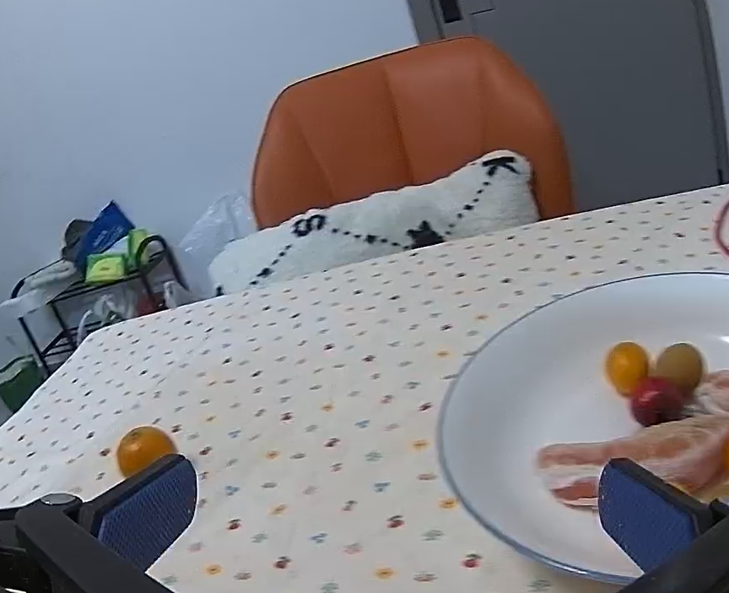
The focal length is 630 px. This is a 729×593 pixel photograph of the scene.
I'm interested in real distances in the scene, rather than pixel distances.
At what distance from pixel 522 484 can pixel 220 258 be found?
72.0 centimetres

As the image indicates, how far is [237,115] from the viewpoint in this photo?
1928 millimetres

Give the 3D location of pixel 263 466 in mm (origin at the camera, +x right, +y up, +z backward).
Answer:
(-58, -96, -347)

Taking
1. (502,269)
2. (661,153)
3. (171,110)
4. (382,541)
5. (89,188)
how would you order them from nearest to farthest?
(382,541), (502,269), (661,153), (171,110), (89,188)

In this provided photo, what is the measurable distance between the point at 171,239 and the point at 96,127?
48.5 centimetres

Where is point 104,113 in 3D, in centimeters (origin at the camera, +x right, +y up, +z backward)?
(-89.6, 62.6, -196.9)

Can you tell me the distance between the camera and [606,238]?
0.482 m

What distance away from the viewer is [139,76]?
1.902m

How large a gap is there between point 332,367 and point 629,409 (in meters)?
0.214

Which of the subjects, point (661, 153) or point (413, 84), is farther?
point (661, 153)

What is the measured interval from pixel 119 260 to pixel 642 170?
172.0cm

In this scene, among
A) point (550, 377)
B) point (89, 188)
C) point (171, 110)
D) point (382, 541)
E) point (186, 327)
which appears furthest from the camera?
point (89, 188)

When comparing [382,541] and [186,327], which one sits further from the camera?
[186,327]

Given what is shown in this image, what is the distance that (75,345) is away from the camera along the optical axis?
2.191 m

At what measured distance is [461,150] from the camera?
95.4 cm

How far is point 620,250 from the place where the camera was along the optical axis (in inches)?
17.97

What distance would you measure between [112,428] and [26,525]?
389 millimetres

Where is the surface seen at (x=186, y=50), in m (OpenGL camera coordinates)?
(-0.572, 0.784, -1.850)

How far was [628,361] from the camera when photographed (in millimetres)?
288

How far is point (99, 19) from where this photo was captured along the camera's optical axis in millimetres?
1826

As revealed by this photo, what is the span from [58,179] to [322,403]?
82.35 inches

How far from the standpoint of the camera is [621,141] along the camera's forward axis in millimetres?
1794
